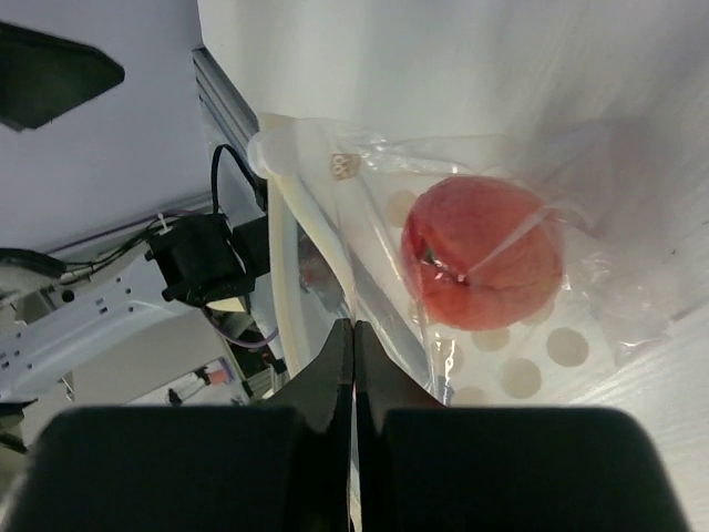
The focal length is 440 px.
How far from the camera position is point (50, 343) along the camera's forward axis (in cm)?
41.5

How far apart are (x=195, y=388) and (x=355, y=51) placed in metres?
3.350

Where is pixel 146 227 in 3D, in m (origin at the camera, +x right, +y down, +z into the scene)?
(-0.373, -0.075, 0.758)

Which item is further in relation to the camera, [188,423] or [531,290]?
[531,290]

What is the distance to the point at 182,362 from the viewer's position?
7.665 ft

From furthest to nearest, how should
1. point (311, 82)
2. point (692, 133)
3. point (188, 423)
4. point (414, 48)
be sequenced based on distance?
point (311, 82)
point (414, 48)
point (692, 133)
point (188, 423)

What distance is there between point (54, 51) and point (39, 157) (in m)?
0.564

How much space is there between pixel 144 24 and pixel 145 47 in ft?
0.094

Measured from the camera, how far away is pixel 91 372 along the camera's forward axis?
85.70 inches

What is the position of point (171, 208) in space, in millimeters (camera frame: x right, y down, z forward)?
(-349, -115, 802)

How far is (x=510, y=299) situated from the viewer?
0.164m

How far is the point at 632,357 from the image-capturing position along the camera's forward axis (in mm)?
194

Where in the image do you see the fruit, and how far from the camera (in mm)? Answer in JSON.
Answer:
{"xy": [482, 261], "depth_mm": 159}

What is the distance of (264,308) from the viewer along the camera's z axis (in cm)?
86.6

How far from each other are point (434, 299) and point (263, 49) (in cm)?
33.5

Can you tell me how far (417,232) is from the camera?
16.7cm

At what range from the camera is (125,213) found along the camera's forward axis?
75.8 cm

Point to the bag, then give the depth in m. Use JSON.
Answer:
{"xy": [576, 333], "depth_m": 0.213}

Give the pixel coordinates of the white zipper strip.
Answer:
(291, 211)

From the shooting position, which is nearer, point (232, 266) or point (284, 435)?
point (284, 435)
